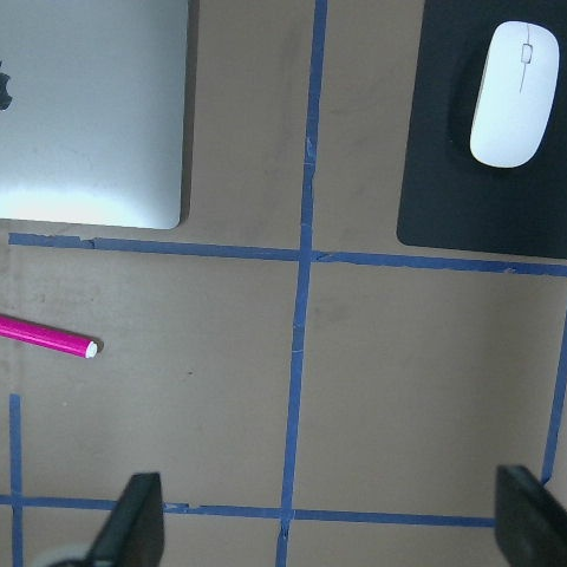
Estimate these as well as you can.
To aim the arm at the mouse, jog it 17.0 centimeters right and 19.5 centimeters up.
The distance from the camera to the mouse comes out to 42.5 centimeters.
